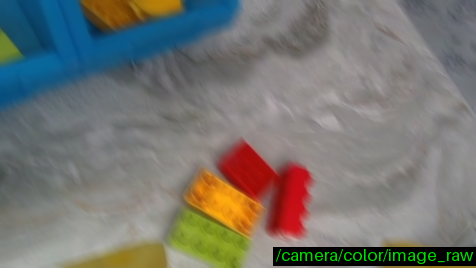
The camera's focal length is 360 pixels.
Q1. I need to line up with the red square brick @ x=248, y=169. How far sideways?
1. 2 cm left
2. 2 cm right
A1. 1

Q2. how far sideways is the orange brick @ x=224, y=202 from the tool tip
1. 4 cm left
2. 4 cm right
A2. 1

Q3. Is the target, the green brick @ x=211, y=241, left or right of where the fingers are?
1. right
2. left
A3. 2

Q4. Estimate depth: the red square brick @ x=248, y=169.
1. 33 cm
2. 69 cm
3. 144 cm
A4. 1

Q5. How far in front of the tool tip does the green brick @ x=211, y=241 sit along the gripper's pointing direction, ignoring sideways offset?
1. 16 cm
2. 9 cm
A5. 1

